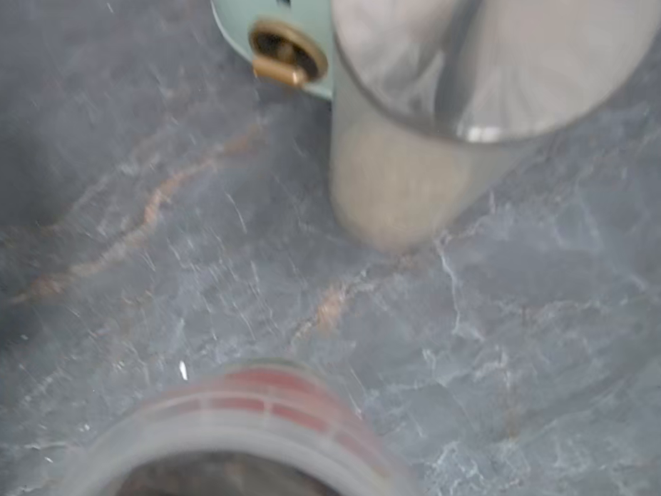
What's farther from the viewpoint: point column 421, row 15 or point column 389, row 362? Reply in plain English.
Point column 389, row 362 is more distant.
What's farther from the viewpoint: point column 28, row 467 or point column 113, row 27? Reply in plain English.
Point column 113, row 27 is more distant.
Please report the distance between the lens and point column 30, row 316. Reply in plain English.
Looks like 251 mm.
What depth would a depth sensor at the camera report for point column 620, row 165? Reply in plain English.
It's 272 mm away.
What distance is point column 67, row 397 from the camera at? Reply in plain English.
About 245 mm from the camera.
